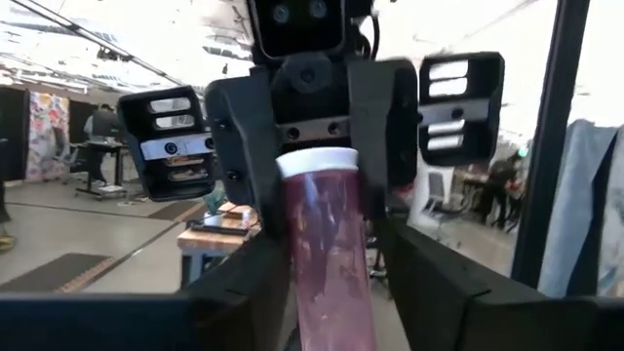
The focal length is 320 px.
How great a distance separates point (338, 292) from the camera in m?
0.10

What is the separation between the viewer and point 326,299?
0.317 feet

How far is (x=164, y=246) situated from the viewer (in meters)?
3.55

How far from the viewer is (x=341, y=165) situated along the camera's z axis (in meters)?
0.11

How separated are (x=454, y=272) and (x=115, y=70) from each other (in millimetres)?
6087

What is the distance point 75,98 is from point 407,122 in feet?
20.39

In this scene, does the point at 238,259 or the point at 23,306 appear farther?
the point at 238,259

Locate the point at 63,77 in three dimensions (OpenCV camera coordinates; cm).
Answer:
(-381.2, -153.3, 476.0)

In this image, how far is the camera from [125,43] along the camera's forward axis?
476.9 centimetres

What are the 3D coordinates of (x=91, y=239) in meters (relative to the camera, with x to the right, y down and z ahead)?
(-2.460, 0.677, 3.453)

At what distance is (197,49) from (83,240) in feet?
10.81

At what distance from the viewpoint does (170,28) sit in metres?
4.55

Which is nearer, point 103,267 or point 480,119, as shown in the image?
point 480,119

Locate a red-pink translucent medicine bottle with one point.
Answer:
[331, 263]

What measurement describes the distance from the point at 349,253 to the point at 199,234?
1.69 metres

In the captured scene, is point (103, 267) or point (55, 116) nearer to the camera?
point (103, 267)

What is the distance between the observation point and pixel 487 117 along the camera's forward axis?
15.9 centimetres

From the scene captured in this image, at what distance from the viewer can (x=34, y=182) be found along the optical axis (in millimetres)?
4856
